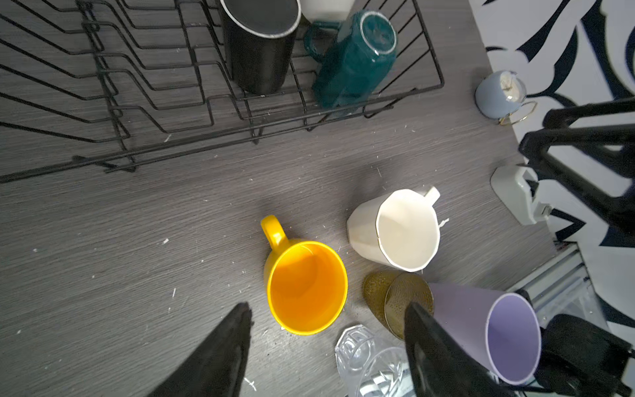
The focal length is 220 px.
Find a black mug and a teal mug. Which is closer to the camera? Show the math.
Black mug: at (259, 23), depth ≈ 21.4 cm
Teal mug: at (358, 60), depth ≈ 24.5 cm
Depths: 21.4 < 24.5
Closer: black mug
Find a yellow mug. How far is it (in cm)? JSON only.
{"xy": [305, 270], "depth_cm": 30.6}
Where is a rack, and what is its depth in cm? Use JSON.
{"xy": [117, 88], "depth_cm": 27.2}
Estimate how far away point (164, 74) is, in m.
0.291
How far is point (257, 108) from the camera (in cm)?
32.5
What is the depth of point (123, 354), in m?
0.240
